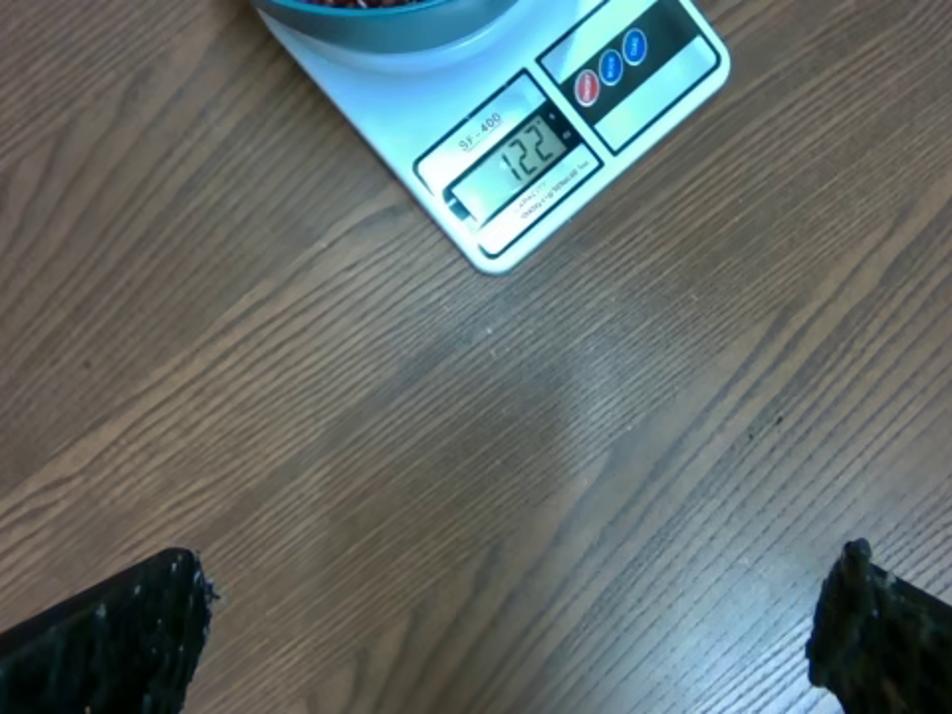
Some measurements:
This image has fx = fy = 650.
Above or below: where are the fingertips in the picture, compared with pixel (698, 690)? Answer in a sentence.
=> In the picture, the fingertips are above pixel (698, 690).
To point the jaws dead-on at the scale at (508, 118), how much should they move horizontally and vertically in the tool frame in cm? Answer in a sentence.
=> Correction is 0.6 cm left and 4.2 cm up.
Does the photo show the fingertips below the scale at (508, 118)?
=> Yes.
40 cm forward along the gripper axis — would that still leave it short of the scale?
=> No
